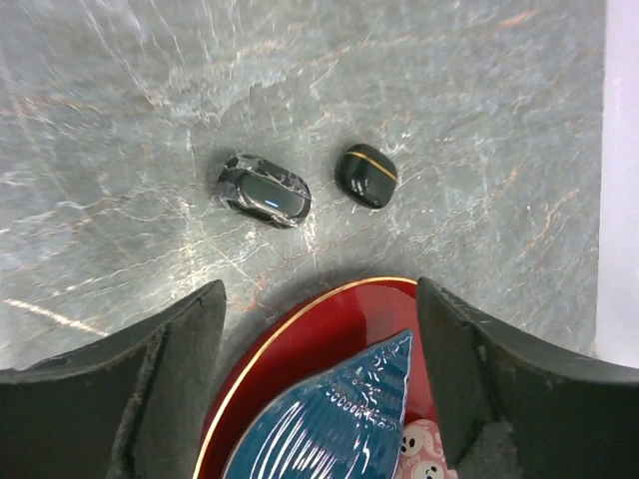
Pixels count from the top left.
**Question:** How far into the scene is the surface at (270, 170), counting from the camera?
[A] 21 inches
[B] 7 inches
[C] 10 inches
[D] 14 inches
**Answer:** C

**Question:** Tell me whether the surface at (401, 79) is closer to the camera than the surface at (56, 220).
[A] Yes
[B] No
**Answer:** B

**Question:** What's the camera depth reading for the surface at (35, 359)?
[A] 8 inches
[B] 2 inches
[C] 5 inches
[D] 3 inches
**Answer:** A

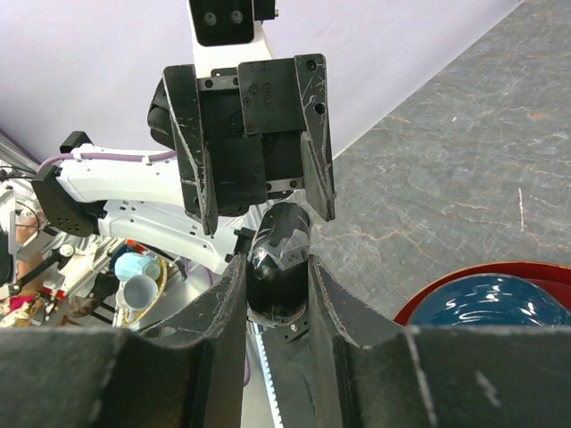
**Question:** How far into the scene is the surface at (73, 149), counting from the camera?
[A] 31 inches
[B] 17 inches
[C] 10 inches
**Answer:** B

**Question:** Tell me whether the surface at (184, 294) is closer to the camera than the surface at (233, 27).
[A] No
[B] Yes
**Answer:** A

**Question:** What's the camera depth reading for the surface at (180, 127)?
[A] 25 inches
[B] 15 inches
[C] 9 inches
**Answer:** C

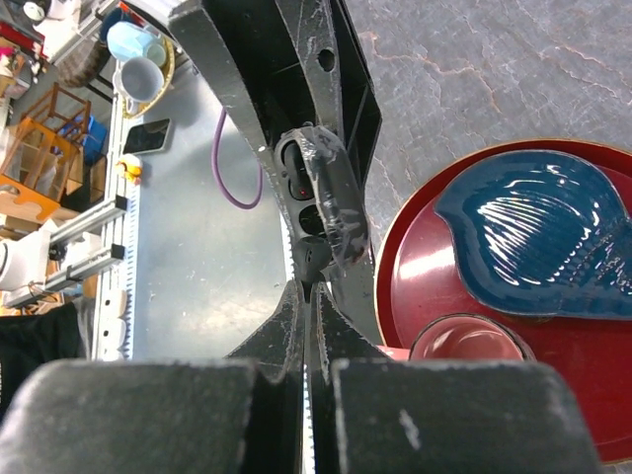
**Question:** How far into the scene is the surface at (201, 82), counting from the camera?
[A] 8 inches
[B] 15 inches
[C] 30 inches
**Answer:** C

**Question:** Tell me whether the surface at (152, 231) is closer to the camera than the surface at (521, 37).
[A] No
[B] Yes
**Answer:** A

**Question:** What's the camera depth reading for the surface at (93, 136)?
[A] 65 inches
[B] 103 inches
**Answer:** B

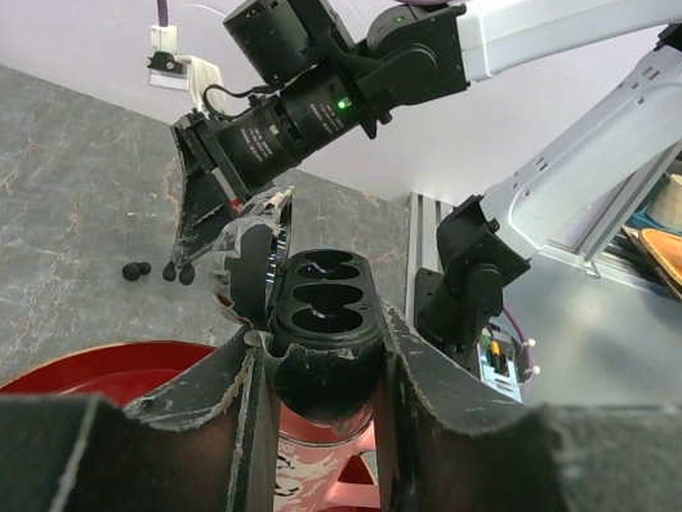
**Question:** How far into the scene is the surface at (448, 386), counting from the camera?
[A] 3 inches
[B] 7 inches
[C] 2 inches
**Answer:** A

**Question:** Tell me whether the surface at (38, 372) is closer to the camera than the surface at (475, 178).
[A] Yes
[B] No
**Answer:** A

**Question:** What's the camera depth reading for the surface at (96, 14)?
[A] 53 inches
[B] 28 inches
**Answer:** B

